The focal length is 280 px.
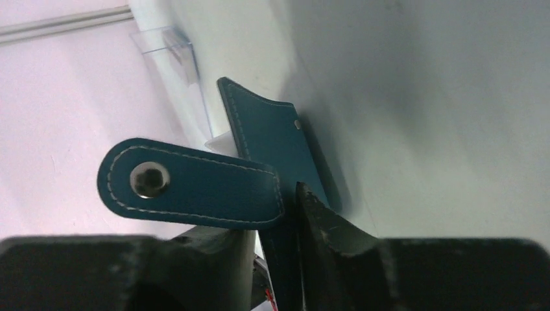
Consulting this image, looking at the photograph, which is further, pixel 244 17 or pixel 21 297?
pixel 244 17

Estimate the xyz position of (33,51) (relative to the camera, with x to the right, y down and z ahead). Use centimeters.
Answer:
(-63.4, -27.4, 71.9)

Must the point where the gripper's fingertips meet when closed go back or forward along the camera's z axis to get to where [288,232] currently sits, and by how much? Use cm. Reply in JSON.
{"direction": "back", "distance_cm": 3.0}

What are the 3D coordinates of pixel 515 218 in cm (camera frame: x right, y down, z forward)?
(8.3, 2.2, 9.6)

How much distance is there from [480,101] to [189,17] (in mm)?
328

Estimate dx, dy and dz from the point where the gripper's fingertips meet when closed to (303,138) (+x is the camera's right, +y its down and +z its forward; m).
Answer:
(0.018, -0.029, 0.037)

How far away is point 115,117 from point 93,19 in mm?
274

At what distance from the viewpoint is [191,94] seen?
49.8cm

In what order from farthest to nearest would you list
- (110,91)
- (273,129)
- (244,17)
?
(110,91) → (244,17) → (273,129)

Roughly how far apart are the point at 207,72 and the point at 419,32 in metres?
0.295

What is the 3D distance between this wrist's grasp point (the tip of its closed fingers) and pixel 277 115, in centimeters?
4.7

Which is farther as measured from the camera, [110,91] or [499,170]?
[110,91]

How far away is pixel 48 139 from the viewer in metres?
0.714

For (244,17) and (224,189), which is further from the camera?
(244,17)

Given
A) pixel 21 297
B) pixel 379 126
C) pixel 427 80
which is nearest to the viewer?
pixel 21 297

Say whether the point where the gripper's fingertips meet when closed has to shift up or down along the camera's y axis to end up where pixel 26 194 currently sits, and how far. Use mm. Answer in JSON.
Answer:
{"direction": "down", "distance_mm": 76}

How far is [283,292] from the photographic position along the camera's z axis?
0.362 ft

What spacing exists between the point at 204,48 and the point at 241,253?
0.296 metres

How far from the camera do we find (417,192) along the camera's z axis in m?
0.131

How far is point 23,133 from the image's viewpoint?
0.697 meters

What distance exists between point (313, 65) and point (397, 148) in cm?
6.8

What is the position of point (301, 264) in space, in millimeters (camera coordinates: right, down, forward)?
(11, 46, 119)

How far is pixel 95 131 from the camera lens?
2.475 ft

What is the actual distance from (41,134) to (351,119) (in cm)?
85.5

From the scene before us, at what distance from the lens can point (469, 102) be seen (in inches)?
3.73

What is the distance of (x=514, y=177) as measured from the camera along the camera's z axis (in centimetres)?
9.2

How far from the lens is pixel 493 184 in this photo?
0.098 m
